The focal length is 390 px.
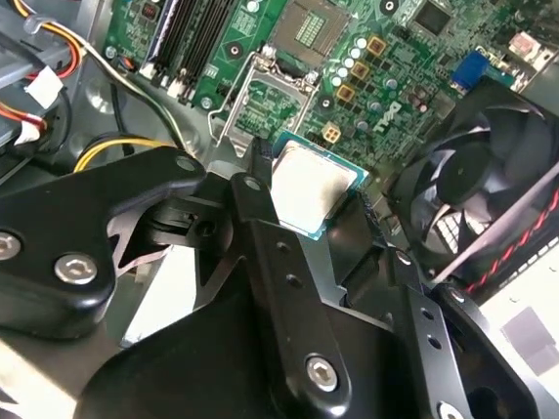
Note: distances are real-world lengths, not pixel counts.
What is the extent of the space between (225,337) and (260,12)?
0.24 meters

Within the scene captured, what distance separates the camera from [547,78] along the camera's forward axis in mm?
230

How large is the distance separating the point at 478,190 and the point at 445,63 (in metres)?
0.12

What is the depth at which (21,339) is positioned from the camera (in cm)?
6.0

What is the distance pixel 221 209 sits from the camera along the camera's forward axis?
107 mm

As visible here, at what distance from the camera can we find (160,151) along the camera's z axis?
0.11 meters

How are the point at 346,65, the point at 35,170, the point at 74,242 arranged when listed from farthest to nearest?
the point at 35,170, the point at 346,65, the point at 74,242

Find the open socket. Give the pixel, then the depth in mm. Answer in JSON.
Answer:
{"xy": [308, 22], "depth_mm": 254}

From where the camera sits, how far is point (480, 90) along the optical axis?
222 millimetres

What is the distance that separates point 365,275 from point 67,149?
287 mm

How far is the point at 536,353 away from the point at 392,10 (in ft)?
0.84

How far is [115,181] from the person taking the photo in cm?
8.8

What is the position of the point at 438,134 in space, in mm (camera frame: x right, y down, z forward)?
(101, -48, 246)

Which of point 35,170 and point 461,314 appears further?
point 35,170

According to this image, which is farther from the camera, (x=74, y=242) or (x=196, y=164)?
(x=196, y=164)

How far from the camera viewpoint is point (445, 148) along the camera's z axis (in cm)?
24.0

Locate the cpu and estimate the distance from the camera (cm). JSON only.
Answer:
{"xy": [313, 186], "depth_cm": 14.9}

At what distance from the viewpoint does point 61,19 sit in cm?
26.4

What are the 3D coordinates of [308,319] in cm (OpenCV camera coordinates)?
(0.5, 2.1, 7.2)

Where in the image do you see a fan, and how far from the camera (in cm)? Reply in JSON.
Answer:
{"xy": [484, 194], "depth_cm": 19.4}
